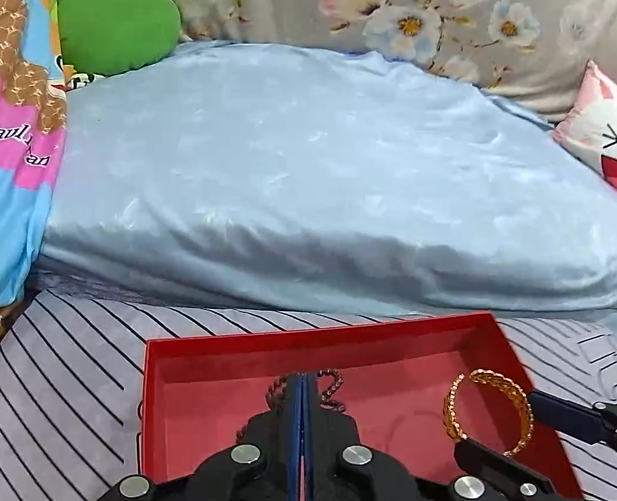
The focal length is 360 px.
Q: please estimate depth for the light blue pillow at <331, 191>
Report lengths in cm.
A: 35.8
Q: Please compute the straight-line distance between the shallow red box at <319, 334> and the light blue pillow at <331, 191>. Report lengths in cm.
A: 18.3
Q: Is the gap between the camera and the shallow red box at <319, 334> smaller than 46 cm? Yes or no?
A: yes
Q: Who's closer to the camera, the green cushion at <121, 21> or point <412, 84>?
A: green cushion at <121, 21>
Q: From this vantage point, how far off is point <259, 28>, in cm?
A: 84.9
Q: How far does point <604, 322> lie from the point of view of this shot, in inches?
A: 15.8
